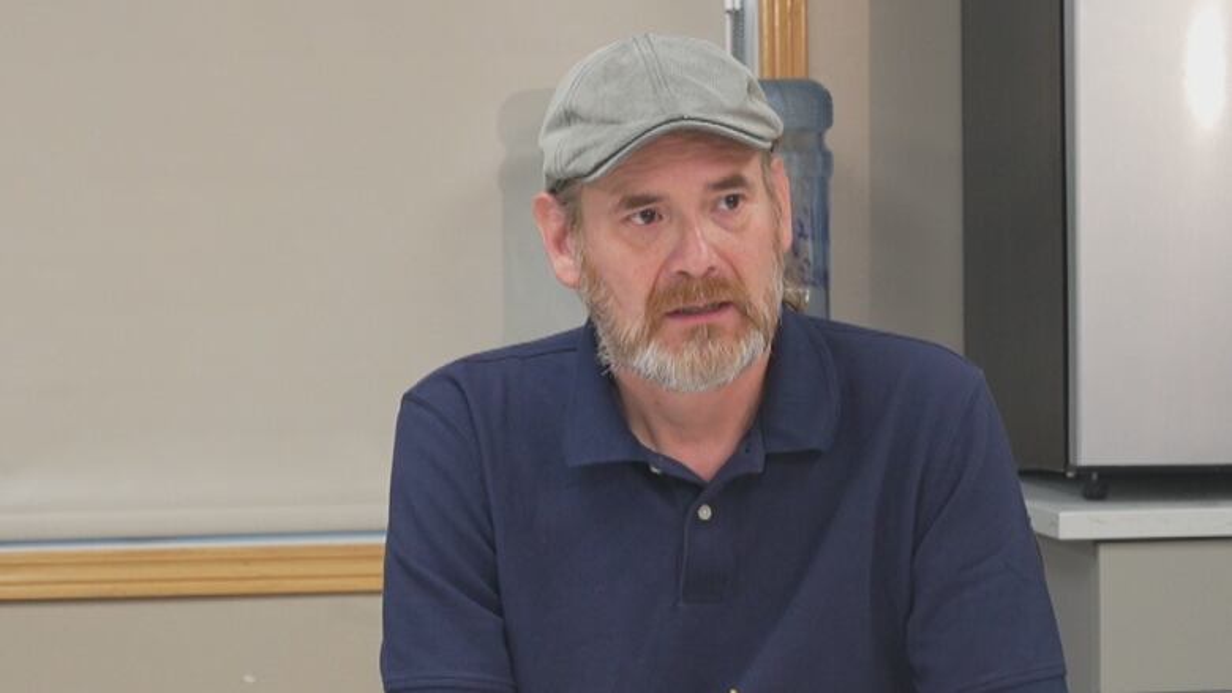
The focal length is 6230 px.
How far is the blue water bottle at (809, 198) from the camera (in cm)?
587.1
